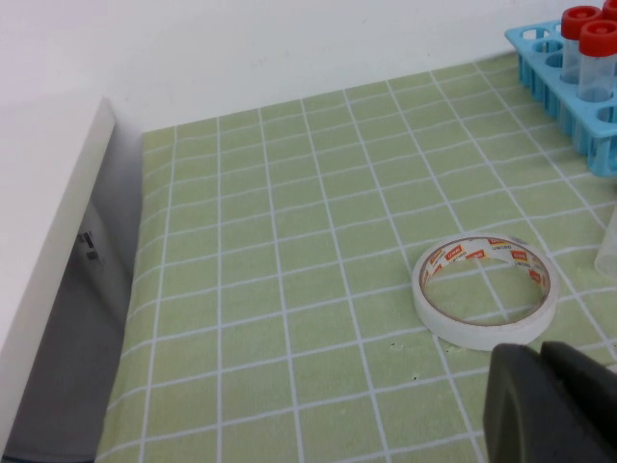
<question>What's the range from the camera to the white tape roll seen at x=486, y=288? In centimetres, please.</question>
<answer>42.3 cm</answer>
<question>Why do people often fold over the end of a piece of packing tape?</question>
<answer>Folding the end makes a small tab that is easy to grip next time.</answer>
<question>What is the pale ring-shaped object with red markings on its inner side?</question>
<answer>It is a roll of tape.</answer>
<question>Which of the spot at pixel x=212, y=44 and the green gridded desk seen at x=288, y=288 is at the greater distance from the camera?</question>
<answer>the spot at pixel x=212, y=44</answer>
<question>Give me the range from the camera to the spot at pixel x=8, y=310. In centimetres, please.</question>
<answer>40.5 cm</answer>
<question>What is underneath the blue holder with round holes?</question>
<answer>A green surface with white grid lines</answer>
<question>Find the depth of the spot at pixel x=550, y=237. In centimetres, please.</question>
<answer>45.4 cm</answer>
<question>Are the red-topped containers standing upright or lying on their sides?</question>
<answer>They are standing upright.</answer>
